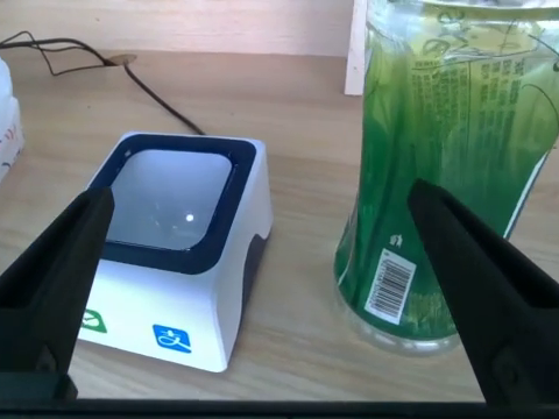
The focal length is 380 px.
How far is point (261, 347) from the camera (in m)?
0.194
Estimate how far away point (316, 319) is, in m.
0.203
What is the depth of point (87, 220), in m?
0.100
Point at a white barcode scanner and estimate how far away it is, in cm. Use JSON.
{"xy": [185, 246], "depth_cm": 18.0}
